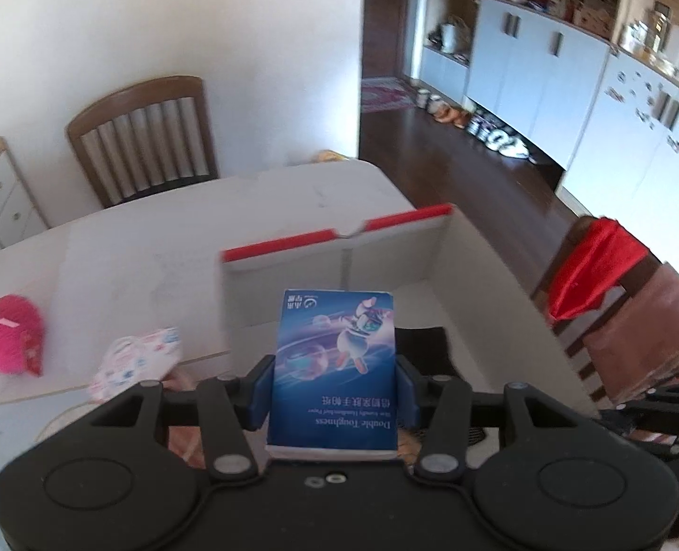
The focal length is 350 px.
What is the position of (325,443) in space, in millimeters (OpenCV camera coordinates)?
(-5, 60, 116)

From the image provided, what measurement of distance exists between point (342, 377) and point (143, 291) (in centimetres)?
32.8

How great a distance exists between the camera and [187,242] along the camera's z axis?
1.341ft

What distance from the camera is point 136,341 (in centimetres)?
27.9

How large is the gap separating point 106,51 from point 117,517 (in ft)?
3.796

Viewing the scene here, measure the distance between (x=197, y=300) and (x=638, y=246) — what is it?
1.991 ft

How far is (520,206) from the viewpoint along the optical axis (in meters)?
1.647

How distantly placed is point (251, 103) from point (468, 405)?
1.178m

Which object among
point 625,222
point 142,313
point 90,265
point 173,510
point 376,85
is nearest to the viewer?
point 173,510

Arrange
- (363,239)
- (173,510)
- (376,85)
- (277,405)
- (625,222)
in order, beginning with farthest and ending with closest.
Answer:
(376,85), (625,222), (363,239), (277,405), (173,510)

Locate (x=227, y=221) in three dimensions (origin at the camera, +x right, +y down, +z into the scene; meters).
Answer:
(-0.144, -0.070, 0.434)

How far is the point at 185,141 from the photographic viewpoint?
957mm

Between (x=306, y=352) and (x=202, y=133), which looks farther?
(x=202, y=133)

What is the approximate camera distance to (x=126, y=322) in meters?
0.334

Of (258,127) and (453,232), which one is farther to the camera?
(258,127)

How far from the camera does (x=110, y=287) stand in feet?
1.193

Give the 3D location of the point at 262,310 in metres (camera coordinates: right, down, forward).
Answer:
(-0.070, 0.032, 0.313)

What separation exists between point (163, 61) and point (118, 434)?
3.667ft

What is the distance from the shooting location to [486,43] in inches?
68.29

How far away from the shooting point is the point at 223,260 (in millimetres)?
251

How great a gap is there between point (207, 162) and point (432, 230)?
0.928 meters

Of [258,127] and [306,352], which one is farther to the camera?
[258,127]

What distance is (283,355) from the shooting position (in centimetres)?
13.0
